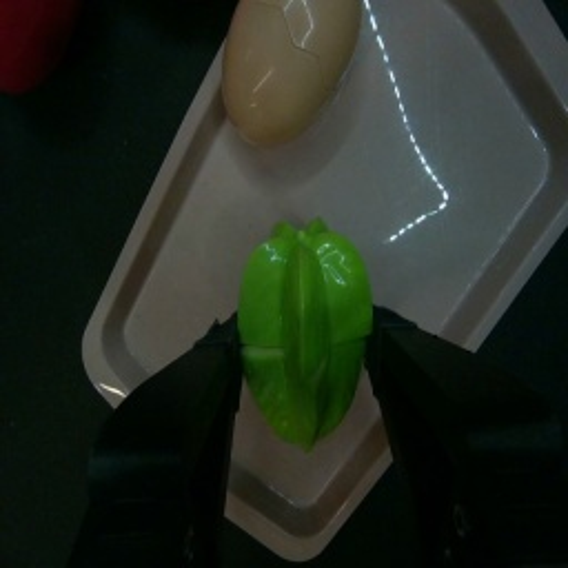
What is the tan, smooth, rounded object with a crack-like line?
A toy egg, by its look
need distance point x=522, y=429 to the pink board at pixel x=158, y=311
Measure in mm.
159 millimeters
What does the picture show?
A black gripper holds a shiny green ridged toy fruit over a pale tray that also has a tan egg-shaped object on it.
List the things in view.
A green ridged toy fruit, a tan egg-shaped object, a pale tray, black gripper jaws and part of a red object.
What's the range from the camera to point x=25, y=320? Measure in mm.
188 millimeters
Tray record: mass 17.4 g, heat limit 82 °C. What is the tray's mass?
The tray's mass is 17.4 g.
